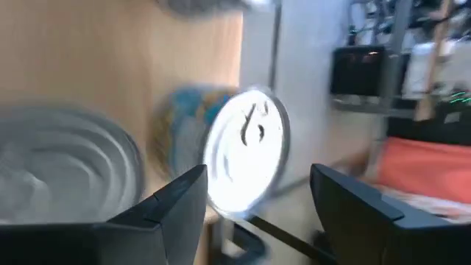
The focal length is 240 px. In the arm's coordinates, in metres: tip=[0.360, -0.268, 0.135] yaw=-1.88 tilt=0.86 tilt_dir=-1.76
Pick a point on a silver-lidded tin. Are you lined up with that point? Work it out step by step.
Silver-lidded tin: at (246, 150)
Spot straight below the gripper: (186, 147)
Gap right in the image ≈ 0.027 m
Gap up in the image ≈ -0.004 m
Image right, in the arm's axes = (cos(yaw), sin(yaw)) = (cos(-1.88), sin(-1.88)) = (-0.304, -0.953)
Image up, in the arm's axes = (-sin(yaw), cos(yaw)) = (0.953, -0.304)
Move = gap right * image right + gap up * image up = 0.027 * (-0.304, -0.953) + (-0.004) * (0.953, -0.304) = (-0.012, -0.025) m
Target = tip + move = (0.360, -0.268) + (-0.012, -0.025) = (0.348, -0.293) m
Distance to move = sqrt((-0.012)^2 + (-0.025)^2) = 0.028 m
Lined up (within 0.02 m)? 0.028 >= 0.02, so no
